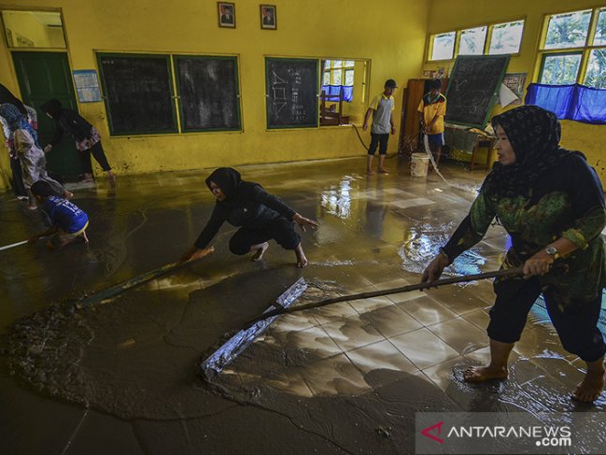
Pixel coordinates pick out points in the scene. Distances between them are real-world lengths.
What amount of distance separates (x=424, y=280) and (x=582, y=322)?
844 millimetres

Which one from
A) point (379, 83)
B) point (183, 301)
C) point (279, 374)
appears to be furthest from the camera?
point (379, 83)

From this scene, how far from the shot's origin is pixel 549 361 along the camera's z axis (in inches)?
106

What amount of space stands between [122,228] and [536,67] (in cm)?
824

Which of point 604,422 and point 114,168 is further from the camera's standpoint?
point 114,168

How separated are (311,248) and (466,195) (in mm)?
3754

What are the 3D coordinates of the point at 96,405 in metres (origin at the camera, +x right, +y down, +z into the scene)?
(-1.26, 1.09, 2.39)

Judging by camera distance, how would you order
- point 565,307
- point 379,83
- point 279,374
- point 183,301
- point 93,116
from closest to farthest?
point 565,307
point 279,374
point 183,301
point 93,116
point 379,83

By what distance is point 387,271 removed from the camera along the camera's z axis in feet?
13.4

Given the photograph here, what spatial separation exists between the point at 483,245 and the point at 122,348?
13.4 feet

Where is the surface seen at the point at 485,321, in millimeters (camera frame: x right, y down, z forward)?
(1506, 779, 3165)

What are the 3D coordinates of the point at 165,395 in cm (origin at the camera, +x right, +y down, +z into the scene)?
(-86, 106, 246)

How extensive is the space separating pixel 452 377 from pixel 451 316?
783 millimetres

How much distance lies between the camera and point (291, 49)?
8.92m

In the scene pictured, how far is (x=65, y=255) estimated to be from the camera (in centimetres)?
450

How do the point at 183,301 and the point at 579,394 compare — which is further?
the point at 183,301

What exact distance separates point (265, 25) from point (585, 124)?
673cm

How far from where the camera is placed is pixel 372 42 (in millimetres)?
9633

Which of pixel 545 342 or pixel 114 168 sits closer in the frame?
pixel 545 342

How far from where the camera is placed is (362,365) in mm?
2678

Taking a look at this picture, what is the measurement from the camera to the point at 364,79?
1014 cm

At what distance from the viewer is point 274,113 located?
9.28 m

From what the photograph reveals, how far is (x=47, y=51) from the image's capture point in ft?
23.3
